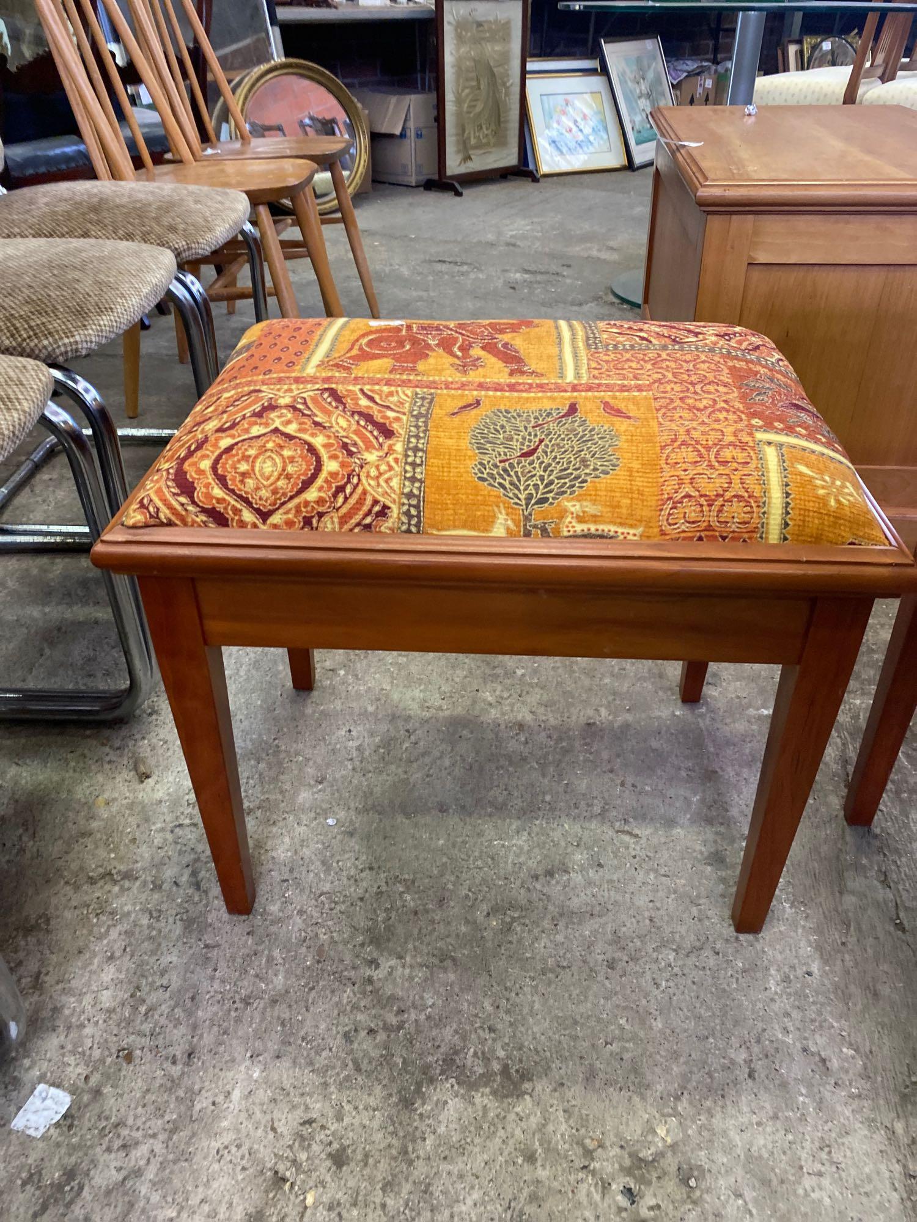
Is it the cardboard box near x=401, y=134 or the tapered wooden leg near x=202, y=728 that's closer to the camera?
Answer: The tapered wooden leg, it seems.
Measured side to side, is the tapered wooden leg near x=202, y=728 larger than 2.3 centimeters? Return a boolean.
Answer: True
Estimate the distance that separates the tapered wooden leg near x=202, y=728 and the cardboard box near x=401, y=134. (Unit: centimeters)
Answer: That's roughly 327 centimeters.
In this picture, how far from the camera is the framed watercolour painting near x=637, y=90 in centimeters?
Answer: The framed watercolour painting near x=637, y=90 sits about 426 centimeters away.
